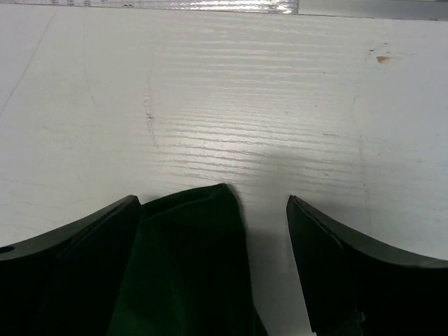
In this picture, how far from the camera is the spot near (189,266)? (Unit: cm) 14.6
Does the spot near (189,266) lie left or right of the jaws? left
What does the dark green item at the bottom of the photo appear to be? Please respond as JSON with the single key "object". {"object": "cloth"}
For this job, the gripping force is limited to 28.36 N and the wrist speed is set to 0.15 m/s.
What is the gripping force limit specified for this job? The gripping force is limited to 28.36 N.
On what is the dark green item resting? A white, scuffed surface
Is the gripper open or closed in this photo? Open
